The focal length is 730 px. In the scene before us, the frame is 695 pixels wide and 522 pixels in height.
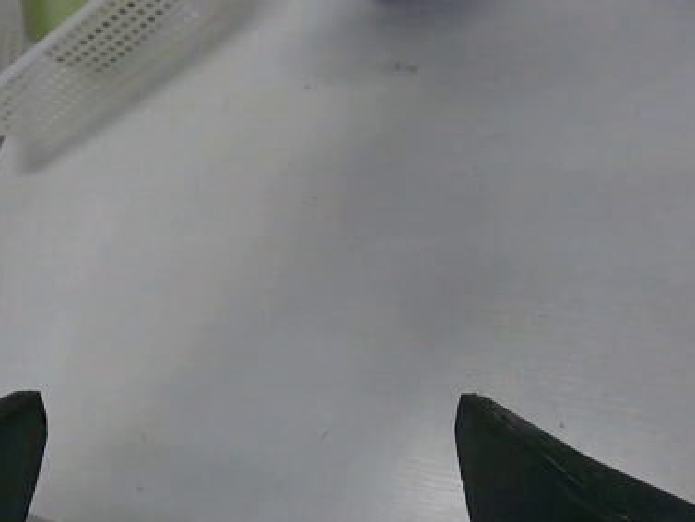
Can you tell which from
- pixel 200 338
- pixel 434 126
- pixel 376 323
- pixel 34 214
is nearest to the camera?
pixel 376 323

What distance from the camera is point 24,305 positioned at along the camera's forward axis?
687 millimetres

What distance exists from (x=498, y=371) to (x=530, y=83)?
19.0 centimetres

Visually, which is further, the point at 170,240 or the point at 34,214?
the point at 34,214

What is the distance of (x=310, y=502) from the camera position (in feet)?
1.435

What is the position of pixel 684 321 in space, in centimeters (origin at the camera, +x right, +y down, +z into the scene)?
(16.7, 3.1, 37.4)

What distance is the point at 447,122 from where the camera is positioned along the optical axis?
0.506 metres

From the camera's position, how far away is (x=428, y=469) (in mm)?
408

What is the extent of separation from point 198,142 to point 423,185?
0.241 meters

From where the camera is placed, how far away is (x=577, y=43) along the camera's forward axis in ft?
1.567

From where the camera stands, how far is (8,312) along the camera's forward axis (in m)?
0.700

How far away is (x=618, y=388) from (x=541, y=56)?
0.738 ft

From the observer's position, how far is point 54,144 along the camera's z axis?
77.7 cm

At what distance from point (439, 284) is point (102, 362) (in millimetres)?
305

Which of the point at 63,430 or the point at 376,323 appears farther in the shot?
the point at 63,430

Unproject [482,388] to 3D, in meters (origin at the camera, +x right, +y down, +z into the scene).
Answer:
(0.075, 0.072, 0.413)

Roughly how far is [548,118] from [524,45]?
0.064 meters

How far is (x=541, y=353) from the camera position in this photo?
1.327 ft

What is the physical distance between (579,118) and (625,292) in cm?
11.7

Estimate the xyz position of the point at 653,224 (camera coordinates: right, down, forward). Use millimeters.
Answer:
(161, -19, 403)

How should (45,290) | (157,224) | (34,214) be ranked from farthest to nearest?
(34,214)
(45,290)
(157,224)

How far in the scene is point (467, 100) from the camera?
50.4cm

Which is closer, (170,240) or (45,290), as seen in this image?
(170,240)
